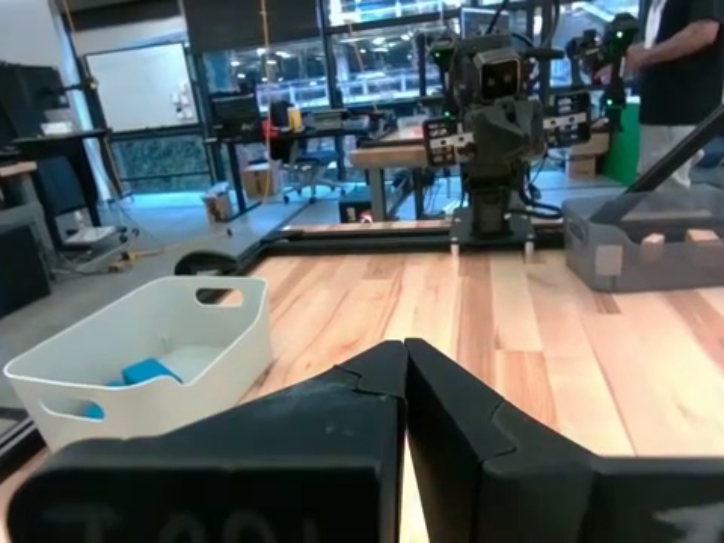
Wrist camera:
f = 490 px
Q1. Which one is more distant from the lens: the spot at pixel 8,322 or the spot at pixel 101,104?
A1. the spot at pixel 101,104

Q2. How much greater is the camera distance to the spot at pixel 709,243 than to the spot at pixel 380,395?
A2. roughly 0.47 m

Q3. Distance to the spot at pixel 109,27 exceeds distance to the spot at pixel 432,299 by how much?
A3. roughly 3.89 m

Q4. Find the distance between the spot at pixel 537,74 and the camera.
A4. roughly 0.58 m

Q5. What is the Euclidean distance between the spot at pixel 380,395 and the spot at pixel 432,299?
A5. roughly 0.53 m

